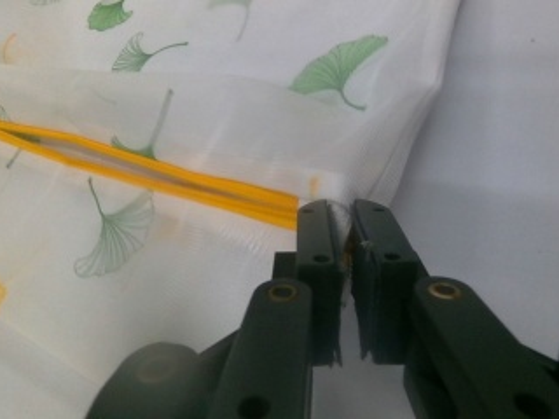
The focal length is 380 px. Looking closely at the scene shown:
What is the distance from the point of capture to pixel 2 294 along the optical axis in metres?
0.218

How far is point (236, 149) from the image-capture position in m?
0.183

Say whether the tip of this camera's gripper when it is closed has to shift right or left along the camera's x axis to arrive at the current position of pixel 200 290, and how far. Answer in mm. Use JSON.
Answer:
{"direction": "left", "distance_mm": 50}

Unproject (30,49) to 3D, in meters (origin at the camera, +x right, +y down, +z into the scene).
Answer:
(-0.203, -0.131, 0.323)

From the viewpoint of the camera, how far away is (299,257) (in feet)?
0.264

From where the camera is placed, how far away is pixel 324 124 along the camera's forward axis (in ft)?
0.559

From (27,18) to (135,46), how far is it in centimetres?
14.5

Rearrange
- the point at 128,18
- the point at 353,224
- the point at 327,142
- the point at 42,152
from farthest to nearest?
the point at 128,18 > the point at 42,152 > the point at 327,142 > the point at 353,224

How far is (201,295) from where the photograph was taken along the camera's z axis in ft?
0.530

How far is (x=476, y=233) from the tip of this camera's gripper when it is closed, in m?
0.055

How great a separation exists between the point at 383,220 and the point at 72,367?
16.4 cm

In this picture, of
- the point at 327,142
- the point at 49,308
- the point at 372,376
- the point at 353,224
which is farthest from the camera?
the point at 49,308

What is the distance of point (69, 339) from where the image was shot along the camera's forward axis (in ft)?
0.612

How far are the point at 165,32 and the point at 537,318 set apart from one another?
0.865ft

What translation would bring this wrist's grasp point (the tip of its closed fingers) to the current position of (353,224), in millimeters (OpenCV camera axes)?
(2, -3, -16)

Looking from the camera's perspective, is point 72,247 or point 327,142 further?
point 72,247

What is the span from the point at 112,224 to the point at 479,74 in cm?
18.6

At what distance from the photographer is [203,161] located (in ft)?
0.618

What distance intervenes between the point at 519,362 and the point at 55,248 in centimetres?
22.4

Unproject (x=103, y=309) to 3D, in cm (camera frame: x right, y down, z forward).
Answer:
(-8.1, 4.7, 18.2)

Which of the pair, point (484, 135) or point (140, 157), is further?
point (140, 157)

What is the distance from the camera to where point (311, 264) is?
7.7 cm

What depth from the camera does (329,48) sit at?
191mm

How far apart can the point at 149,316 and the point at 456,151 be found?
14.6 centimetres

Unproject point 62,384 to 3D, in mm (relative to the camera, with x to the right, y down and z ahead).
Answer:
(-99, 80, 180)

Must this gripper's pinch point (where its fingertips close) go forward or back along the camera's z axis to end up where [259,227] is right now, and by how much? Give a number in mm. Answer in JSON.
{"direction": "forward", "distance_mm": 51}

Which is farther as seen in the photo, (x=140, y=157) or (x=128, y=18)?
(x=128, y=18)
